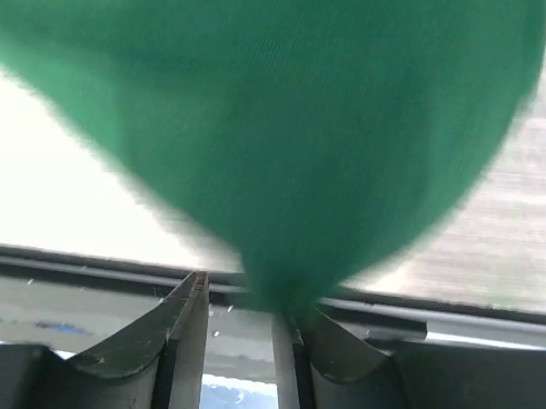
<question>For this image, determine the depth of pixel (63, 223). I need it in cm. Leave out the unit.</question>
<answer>23</answer>
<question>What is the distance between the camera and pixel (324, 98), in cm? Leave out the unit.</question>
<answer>14</answer>
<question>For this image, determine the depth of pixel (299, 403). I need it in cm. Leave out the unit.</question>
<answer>7</answer>
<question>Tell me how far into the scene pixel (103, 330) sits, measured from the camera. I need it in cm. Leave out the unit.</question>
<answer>32</answer>
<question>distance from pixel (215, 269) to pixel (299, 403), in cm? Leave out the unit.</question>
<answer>18</answer>
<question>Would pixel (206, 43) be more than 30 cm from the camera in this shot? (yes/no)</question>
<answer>no</answer>
